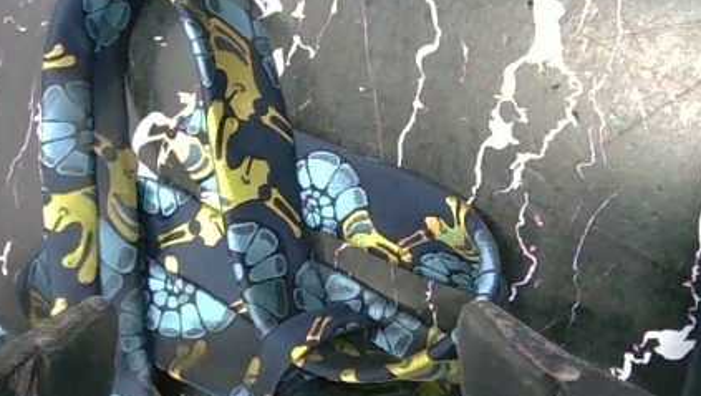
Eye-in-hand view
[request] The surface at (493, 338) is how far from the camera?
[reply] 122 mm
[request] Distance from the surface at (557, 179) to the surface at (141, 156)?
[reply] 158 mm
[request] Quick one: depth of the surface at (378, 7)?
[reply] 243 mm
